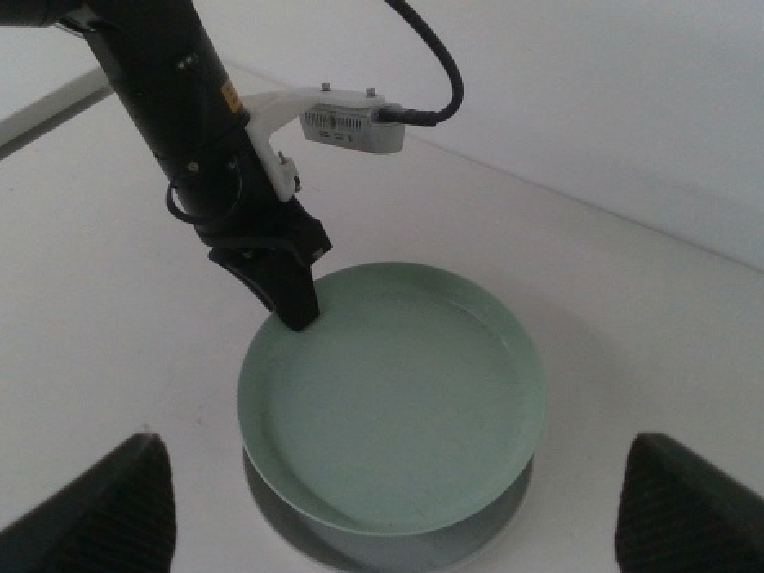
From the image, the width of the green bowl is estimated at 19 cm.
